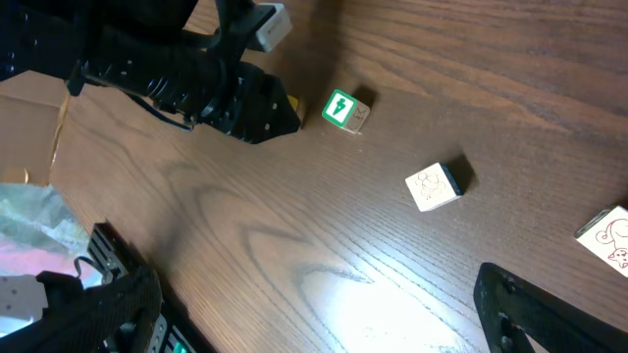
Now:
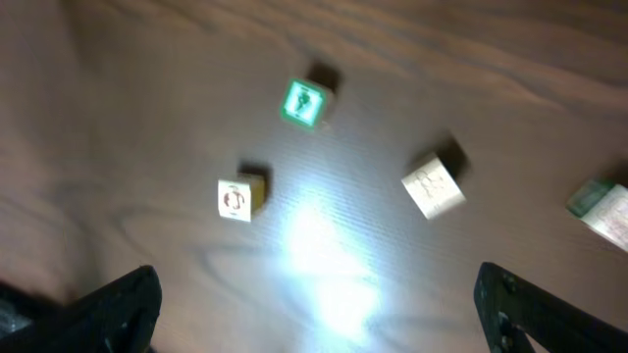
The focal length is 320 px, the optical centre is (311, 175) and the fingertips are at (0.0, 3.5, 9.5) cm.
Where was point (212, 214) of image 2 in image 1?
[262, 198]
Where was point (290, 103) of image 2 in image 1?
[330, 108]
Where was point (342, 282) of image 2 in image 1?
[345, 276]
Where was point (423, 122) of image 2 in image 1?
[437, 135]
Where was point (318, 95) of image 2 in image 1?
[352, 104]
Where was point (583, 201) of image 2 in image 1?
[586, 224]
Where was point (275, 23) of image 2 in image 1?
[338, 55]
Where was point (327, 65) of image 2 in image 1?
[369, 86]
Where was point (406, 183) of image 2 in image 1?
[409, 182]
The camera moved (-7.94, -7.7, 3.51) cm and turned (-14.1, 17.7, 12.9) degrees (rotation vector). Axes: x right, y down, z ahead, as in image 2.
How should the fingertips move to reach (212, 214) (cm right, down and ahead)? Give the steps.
In image 1: (262, 198)
Lens distortion: small
Corrected for the turn = (262, 198) rotated by (14.1, -17.7, -12.9) degrees = (150, 141)
Disparity in y = 141 - 214 = -73 px
Pixels from centre = 141 - 175 = -34 px
Depth = (focal length * move down - pixels from centre * move ahead) / disparity = (320 * (-7.7) - (-34) * 3.51) / (-73) = (-2464 - (-119.34)) / (-73) = -2344.66 / (-73) = 32.1 cm
Right of the camera = (x - centre x) * depth / focal length = (212 - 311) * 32.1 / 320 = -9.9 cm
Down from the camera = (y - centre y) * depth / focal length = (214 - 175) * 32.1 / 320 = 3.9 cm
From the fingertips = (right, down, depth) - fingertips = (-9.9, 3.9, 32.1) - (0.0, 3.5, 9.5) = (-9.9, 0.4, 22.6) cm
Between the fingers? no
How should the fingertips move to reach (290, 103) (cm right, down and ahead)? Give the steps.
In image 1: (330, 108)
Lens distortion: small
Corrected for the turn = (330, 108) rotated by (14.1, -17.7, -12.9) degrees = (199, 24)
Disparity in x = 199 - 290 = -91 px
Pixels from centre = 199 - 311 = -112 px
Depth = (focal length * move right - pixels from centre * move ahead) / disparity = (320 * (-7.94) - (-112) * 3.51) / (-91) = (-2540.8 - (-393.12)) / (-91) = -2147.68 / (-91) = 23.6 cm
Right of the camera = (x - centre x) * depth / focal length = (290 - 311) * 23.6 / 320 = -1.5 cm
Down from the camera = (y - centre y) * depth / focal length = (103 - 175) * 23.6 / 320 = -5.3 cm
From the fingertips = (right, down, depth) - fingertips = (-1.5, -5.3, 23.6) - (0.0, 3.5, 9.5) = (-1.5, -8.8, 14.1) cm
Between the fingers? no
